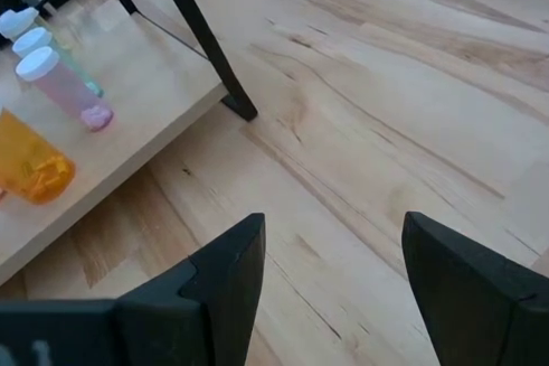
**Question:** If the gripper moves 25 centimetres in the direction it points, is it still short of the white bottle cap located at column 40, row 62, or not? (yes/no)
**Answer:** no

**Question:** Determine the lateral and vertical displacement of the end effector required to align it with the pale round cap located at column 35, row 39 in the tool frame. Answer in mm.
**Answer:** Shift 200 millimetres left and 49 millimetres up.

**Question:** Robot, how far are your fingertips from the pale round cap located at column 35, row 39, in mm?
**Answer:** I estimate 272 millimetres.

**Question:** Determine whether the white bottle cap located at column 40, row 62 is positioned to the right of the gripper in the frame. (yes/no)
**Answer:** no

